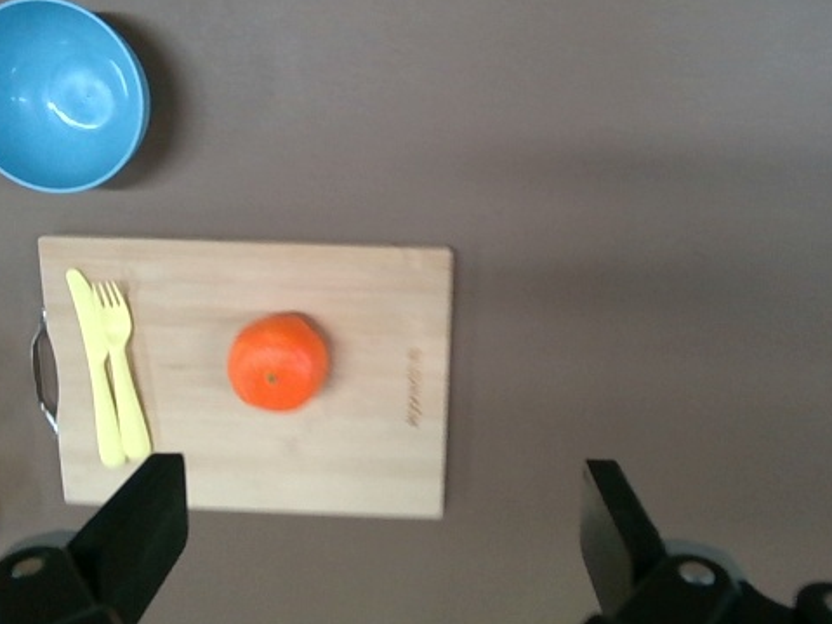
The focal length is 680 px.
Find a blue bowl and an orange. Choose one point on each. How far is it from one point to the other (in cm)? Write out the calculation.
Blue bowl: at (49, 82), depth ~ 50.2 cm
Orange: at (280, 355), depth ~ 49.5 cm
Gap in the image plane ~ 26.9 cm
Depth gap = 50.2 - 49.5 = 0.7 cm
Total distance = sqrt(gap in the image plane**2 + depth gap**2) = sqrt(26.9**2 + 0.7**2) = 26.9 cm
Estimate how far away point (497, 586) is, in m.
0.61
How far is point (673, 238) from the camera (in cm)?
54.5
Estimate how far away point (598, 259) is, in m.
0.55
